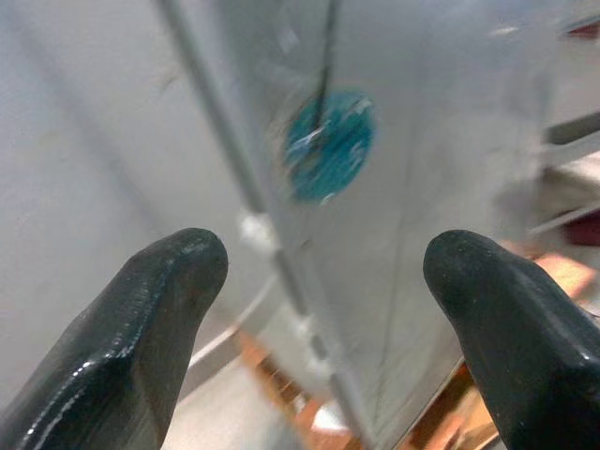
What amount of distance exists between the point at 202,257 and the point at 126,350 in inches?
1.28

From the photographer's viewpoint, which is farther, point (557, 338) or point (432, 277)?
point (432, 277)

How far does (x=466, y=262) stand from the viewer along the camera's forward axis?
0.086 m

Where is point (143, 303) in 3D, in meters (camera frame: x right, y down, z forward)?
(-0.026, 0.013, 0.064)

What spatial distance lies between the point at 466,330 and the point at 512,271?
2.1 centimetres

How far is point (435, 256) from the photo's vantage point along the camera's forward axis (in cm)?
9.8

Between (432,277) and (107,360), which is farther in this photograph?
(432,277)

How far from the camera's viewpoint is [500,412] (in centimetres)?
7.4

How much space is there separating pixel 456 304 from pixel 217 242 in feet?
0.197

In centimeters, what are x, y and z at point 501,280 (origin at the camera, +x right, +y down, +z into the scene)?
(3.9, 1.1, 7.3)

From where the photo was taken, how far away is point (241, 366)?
3.173 feet

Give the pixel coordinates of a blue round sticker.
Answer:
[328, 146]

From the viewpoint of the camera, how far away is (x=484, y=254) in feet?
0.270

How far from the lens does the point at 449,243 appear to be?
9.4 cm

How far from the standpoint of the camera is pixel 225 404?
0.907 metres

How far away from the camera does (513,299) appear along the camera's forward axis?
0.226 ft
